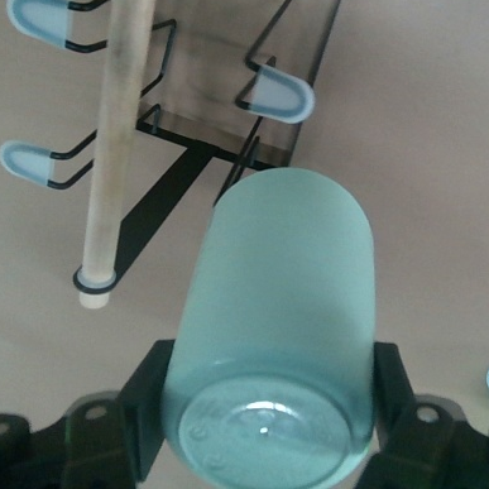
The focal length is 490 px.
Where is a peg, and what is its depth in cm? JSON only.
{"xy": [279, 94], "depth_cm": 20.0}
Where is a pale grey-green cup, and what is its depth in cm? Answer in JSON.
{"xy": [277, 312], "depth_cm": 13.1}
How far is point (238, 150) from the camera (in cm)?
38.3
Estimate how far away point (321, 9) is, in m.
0.32
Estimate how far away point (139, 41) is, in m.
0.17
